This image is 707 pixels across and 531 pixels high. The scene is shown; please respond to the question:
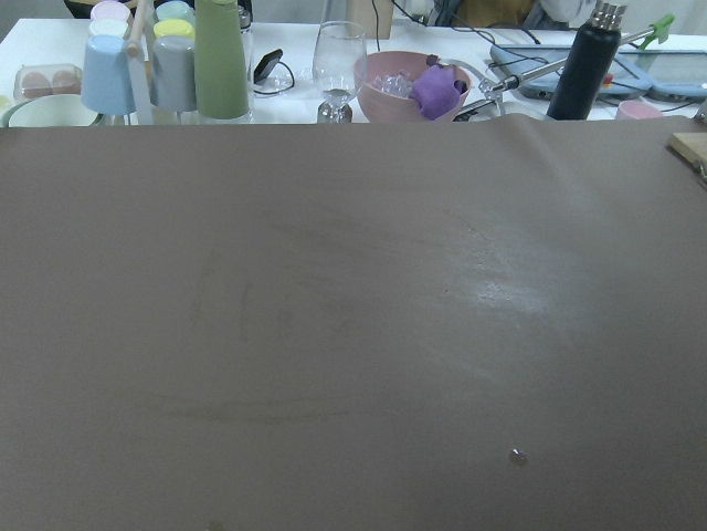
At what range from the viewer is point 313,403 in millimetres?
378

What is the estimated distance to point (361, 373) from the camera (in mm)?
401

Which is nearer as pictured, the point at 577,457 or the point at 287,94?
the point at 577,457

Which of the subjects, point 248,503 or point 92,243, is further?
point 92,243

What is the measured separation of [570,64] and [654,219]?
402 mm

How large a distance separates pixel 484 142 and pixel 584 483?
18.23 inches

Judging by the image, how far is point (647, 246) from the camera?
0.557m

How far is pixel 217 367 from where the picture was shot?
39.2 centimetres

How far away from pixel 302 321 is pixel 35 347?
8.00 inches

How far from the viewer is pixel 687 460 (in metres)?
0.372

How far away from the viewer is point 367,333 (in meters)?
0.431

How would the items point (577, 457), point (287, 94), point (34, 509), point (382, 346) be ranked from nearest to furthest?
point (34, 509), point (577, 457), point (382, 346), point (287, 94)

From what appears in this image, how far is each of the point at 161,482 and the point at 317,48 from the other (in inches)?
22.74

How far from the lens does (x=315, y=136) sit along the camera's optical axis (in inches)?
25.78

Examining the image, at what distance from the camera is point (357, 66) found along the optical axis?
2.344ft

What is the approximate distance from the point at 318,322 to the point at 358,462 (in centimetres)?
12.6

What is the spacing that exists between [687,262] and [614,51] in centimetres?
46.7

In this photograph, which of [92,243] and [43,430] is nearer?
[43,430]

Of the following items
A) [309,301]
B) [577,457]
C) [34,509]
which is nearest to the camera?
[34,509]

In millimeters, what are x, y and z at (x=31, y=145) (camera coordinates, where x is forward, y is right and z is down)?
(582, -367, -140)

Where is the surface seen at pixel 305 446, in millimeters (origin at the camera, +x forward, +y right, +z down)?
(353, -33, 122)

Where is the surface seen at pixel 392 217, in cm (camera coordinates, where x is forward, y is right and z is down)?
(55.1, 4.1, -5.5)

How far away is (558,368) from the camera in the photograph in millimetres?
423
